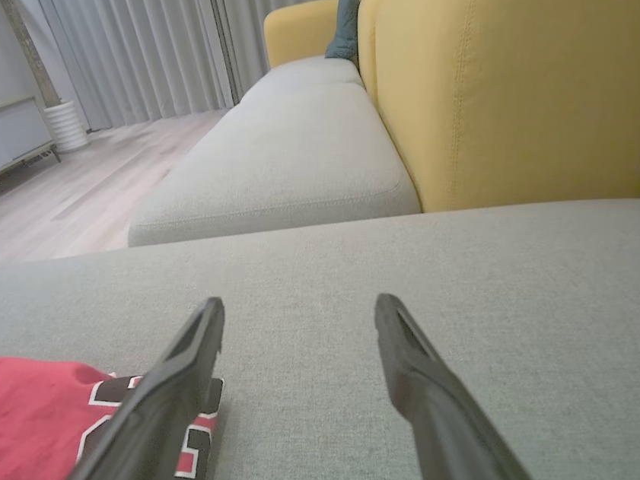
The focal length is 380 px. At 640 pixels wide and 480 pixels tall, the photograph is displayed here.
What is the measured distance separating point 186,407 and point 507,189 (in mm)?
598

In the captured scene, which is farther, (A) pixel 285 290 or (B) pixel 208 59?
(B) pixel 208 59

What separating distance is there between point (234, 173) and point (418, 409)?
2.400ft

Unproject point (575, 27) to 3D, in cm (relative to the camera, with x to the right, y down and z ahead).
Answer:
(30.1, -25.0, 47.6)

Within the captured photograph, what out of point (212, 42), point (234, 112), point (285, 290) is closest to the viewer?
point (285, 290)

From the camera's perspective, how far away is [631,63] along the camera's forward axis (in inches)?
19.37

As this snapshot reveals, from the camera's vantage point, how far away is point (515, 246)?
38.6 centimetres

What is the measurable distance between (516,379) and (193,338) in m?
0.238

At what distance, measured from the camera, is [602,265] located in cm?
34.6

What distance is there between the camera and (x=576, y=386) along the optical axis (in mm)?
240

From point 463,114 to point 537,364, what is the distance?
1.279ft

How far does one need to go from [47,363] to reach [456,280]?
33.0cm

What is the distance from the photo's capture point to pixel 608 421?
217mm

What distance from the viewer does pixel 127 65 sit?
11.860ft

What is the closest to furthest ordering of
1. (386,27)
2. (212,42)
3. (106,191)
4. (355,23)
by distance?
1. (386,27)
2. (106,191)
3. (355,23)
4. (212,42)

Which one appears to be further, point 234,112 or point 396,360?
point 234,112

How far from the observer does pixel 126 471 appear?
2.15 inches

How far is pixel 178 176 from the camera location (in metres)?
0.821

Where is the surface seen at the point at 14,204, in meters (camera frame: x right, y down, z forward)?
(-1.845, -0.223, 2.130)

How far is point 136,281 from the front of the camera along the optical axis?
16.64 inches

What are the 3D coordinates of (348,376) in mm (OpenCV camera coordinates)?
(20, 99, 264)

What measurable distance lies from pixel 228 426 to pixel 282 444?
42 mm

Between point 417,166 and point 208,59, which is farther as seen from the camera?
point 208,59
